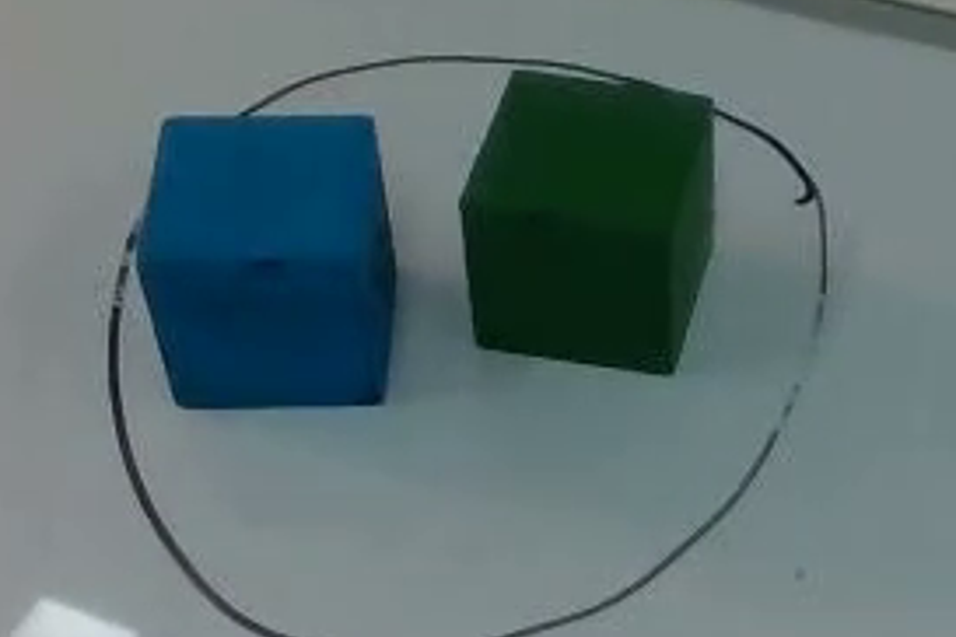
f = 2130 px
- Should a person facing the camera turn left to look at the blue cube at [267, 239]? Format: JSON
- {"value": "no"}
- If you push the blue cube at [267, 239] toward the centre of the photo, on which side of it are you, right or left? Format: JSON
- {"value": "left"}
